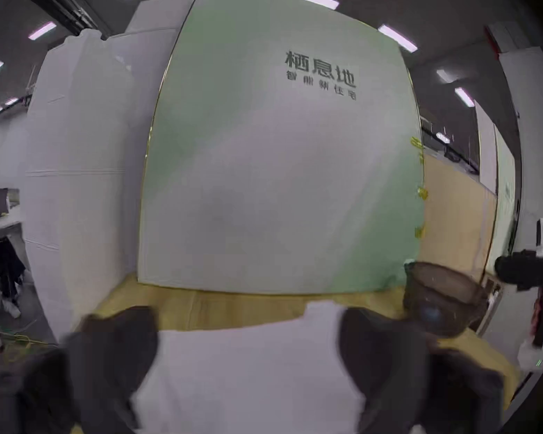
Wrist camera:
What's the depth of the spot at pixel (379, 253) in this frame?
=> 22.6 inches
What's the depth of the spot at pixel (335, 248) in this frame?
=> 21.8 inches
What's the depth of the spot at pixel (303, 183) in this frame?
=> 20.3 inches
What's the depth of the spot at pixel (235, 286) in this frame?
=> 19.9 inches
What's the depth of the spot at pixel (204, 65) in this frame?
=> 17.0 inches
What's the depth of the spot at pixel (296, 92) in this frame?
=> 19.4 inches
